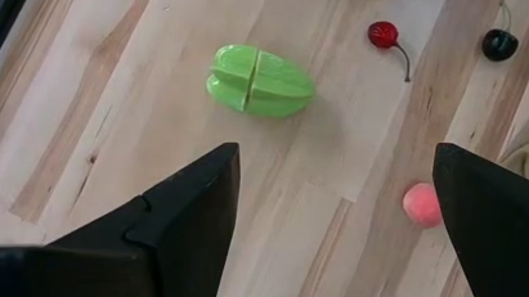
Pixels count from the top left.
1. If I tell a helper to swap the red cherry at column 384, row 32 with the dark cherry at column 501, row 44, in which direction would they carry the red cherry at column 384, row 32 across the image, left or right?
right
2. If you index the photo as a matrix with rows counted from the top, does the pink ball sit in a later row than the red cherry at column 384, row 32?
yes
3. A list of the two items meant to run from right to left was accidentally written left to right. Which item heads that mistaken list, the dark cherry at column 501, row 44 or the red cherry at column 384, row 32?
the red cherry
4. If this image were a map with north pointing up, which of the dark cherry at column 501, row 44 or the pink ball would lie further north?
the dark cherry
